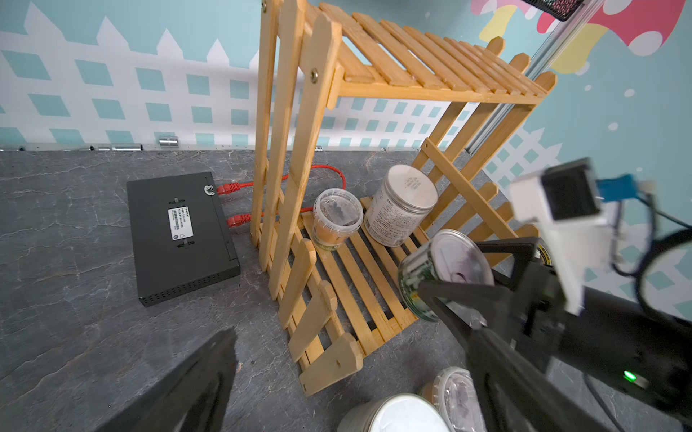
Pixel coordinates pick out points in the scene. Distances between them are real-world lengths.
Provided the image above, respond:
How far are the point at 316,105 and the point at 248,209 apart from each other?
0.29 m

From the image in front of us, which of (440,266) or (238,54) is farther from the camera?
(238,54)

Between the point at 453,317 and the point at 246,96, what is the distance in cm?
44.3

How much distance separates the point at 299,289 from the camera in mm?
217

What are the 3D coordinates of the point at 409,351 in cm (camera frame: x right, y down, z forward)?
(8.4, 18.4, 33.4)

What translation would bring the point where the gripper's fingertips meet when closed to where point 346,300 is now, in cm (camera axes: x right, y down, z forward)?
(-0.4, 6.6, 23.3)

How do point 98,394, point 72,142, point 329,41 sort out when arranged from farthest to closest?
point 72,142 → point 98,394 → point 329,41

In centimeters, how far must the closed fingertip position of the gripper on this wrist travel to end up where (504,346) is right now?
5.4

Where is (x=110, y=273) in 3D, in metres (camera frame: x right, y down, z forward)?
(-0.269, 0.067, 0.271)

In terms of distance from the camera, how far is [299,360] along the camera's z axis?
0.904ft

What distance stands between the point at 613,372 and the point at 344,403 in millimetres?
237

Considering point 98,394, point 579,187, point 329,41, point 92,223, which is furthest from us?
point 92,223

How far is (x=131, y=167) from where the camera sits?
1.162 feet

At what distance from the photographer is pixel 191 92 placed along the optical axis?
385 millimetres

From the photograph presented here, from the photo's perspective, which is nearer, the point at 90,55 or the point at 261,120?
the point at 261,120

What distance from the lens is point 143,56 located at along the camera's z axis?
33.0 centimetres

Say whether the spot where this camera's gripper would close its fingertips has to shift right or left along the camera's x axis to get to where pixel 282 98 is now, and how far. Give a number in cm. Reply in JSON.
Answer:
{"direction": "left", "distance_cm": 4.5}

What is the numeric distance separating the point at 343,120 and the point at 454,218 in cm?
31.7

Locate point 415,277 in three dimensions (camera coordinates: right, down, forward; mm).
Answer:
(66, 63, 241)

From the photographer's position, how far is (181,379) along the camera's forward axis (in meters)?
0.07

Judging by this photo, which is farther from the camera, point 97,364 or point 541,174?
point 97,364

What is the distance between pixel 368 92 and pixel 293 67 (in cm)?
5.0

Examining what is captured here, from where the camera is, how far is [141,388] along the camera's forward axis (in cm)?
22.6

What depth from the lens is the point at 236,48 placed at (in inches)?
14.48

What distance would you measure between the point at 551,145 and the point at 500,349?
78.1 centimetres

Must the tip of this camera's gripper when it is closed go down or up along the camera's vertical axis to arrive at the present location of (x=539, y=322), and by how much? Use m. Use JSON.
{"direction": "down", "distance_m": 0.022}

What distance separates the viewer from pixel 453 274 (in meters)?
0.22
